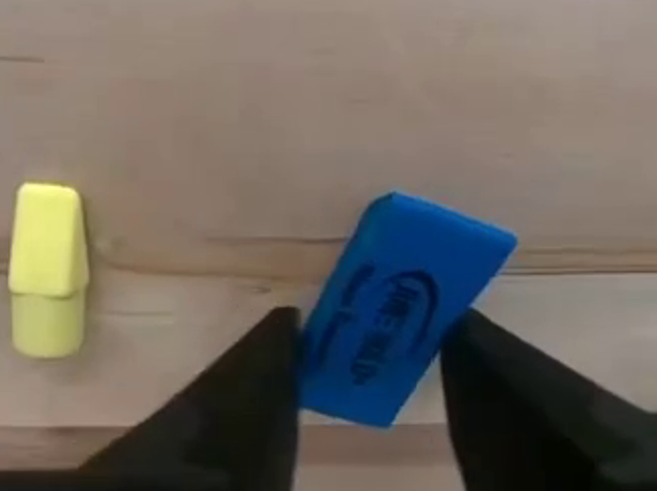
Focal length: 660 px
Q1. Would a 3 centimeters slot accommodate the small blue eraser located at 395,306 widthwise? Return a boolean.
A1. True

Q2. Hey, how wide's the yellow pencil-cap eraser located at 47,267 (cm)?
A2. The yellow pencil-cap eraser located at 47,267: about 1.2 centimeters.

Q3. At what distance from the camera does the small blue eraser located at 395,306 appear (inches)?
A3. Looks like 3.7 inches.

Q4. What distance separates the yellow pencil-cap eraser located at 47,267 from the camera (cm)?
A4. Roughly 9.7 centimeters.

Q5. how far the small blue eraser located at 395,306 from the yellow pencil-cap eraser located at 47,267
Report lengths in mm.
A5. Around 52 millimeters.

